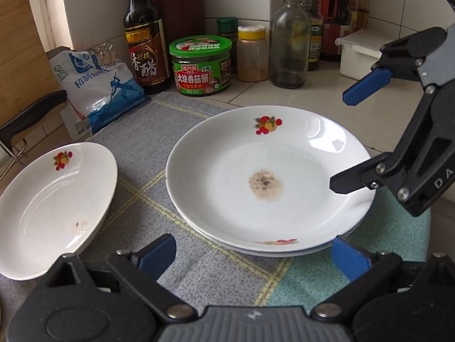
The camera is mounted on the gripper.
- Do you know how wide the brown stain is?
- 28 millimeters.
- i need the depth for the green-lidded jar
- 351 millimeters.
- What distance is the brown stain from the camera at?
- 237 millimeters.
